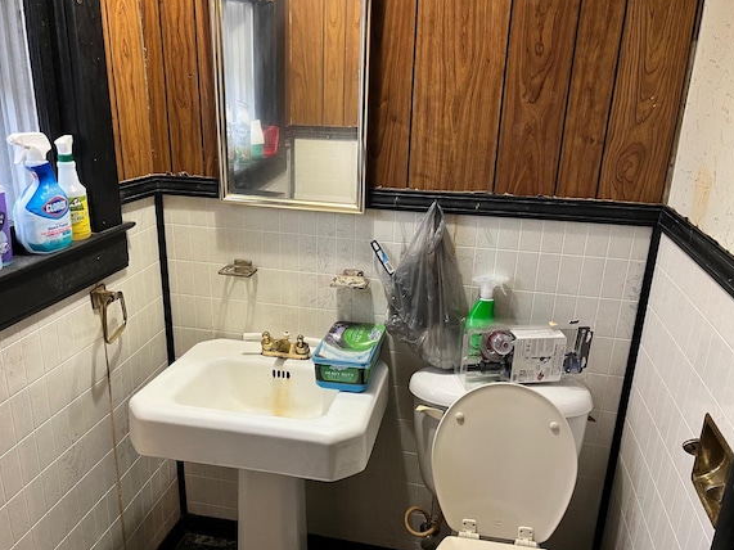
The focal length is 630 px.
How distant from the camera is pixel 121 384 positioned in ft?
5.39

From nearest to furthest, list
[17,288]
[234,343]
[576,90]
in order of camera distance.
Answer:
[17,288] < [576,90] < [234,343]

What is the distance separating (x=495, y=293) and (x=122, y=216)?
0.97 meters

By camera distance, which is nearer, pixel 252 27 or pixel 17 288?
pixel 17 288

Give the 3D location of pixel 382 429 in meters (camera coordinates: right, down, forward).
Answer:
(0.04, 0.45, 1.80)

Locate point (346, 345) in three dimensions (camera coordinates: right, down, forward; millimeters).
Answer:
(-53, 180, 1606)

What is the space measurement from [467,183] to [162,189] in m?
0.83

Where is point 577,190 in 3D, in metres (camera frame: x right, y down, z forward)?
(0.51, -0.20, 1.53)

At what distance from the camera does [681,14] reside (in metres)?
1.38

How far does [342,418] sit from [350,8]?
944 mm

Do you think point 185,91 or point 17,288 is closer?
point 17,288

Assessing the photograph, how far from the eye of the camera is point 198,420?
4.44ft

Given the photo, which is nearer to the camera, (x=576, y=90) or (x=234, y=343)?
(x=576, y=90)

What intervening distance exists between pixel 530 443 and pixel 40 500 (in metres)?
1.11

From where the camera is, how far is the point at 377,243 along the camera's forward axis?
164cm

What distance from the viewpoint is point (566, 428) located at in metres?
1.43

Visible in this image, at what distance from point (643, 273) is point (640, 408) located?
328 mm

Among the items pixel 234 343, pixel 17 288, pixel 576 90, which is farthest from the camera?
pixel 234 343

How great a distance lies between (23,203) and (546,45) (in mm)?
1184

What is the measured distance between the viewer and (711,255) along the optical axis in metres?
1.14

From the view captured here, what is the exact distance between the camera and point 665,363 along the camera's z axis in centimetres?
138

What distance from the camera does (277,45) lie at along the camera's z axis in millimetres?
1535

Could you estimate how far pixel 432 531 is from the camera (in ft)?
5.41
